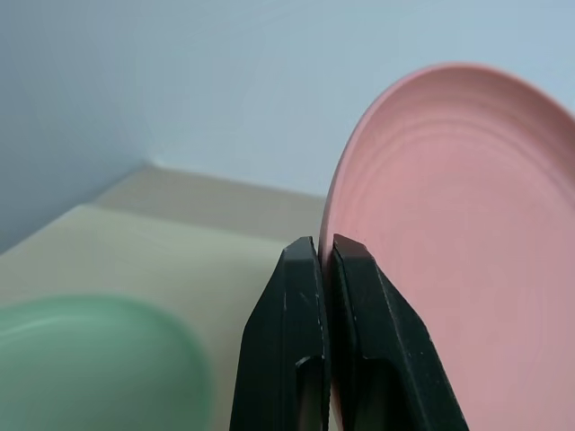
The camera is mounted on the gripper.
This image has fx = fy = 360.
Give me the depth of the spot at (339, 385). approximately 2.8 in
Which of the spot at (369, 272) or the spot at (380, 240) is the shorter distance from the camera? the spot at (369, 272)
Can you estimate how far the spot at (5, 350) is from the spot at (288, 282)? approximately 10.6 in
What's the spatial distance between the spot at (423, 303) and the spot at (467, 187)? approximately 2.4 in
6 in — is the spot at (5, 350) closer than that to the camera? (yes/no) no
Which is farther away in this picture, the spot at (288, 282) or the spot at (467, 187)? the spot at (467, 187)
What's the camera depth reading for the spot at (423, 303)? approximately 5.0 in
